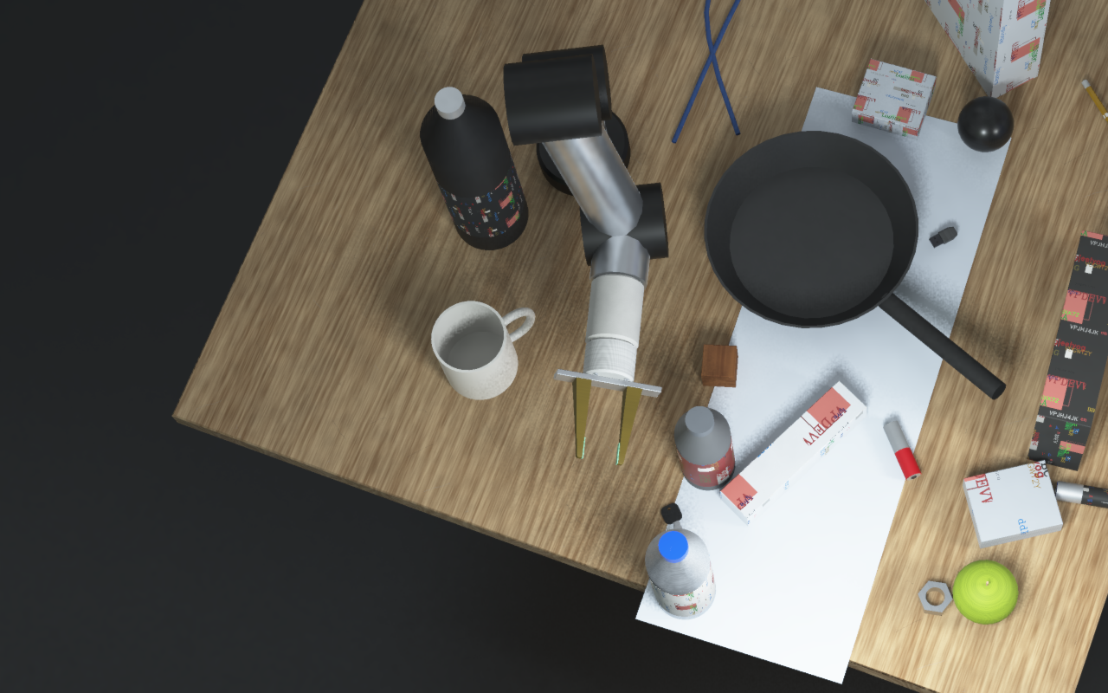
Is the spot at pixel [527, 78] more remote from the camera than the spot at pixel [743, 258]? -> no
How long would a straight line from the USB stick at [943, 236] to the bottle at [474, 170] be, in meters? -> They're about 0.55 meters apart.
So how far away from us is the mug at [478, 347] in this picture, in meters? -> Depth: 2.69 meters.
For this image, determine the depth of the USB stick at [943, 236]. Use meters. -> It's roughly 2.66 meters from the lens.
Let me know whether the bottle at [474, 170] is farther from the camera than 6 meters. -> no
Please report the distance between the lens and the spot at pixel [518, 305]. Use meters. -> Somewhere near 2.71 meters.
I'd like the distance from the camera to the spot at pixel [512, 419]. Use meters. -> Close to 2.66 meters.
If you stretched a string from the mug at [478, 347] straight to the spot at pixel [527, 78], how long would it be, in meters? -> Roughly 0.45 meters.
